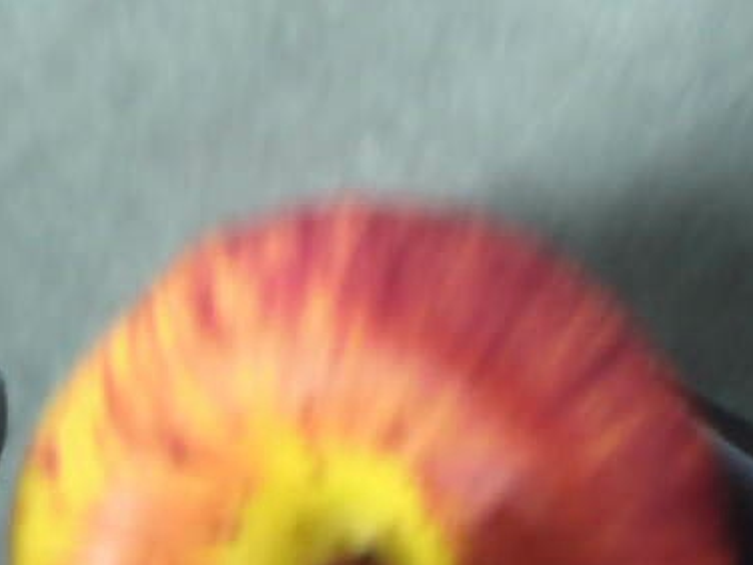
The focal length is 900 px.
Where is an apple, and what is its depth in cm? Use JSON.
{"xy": [373, 423], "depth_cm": 7.3}
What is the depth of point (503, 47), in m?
0.149
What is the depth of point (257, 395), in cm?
7.5
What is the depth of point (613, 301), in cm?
13.5
